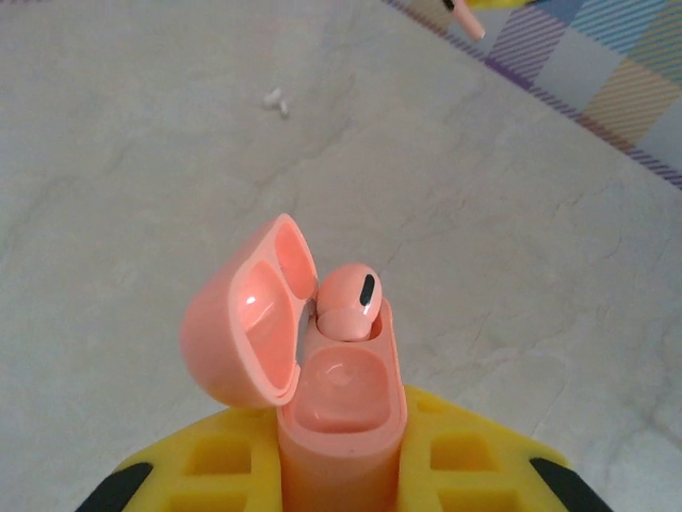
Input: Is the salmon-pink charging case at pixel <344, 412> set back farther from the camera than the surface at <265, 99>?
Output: No.
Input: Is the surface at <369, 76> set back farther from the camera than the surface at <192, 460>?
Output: Yes.
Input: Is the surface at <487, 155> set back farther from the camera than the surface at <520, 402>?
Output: Yes.
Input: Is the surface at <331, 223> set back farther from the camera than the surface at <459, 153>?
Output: No.
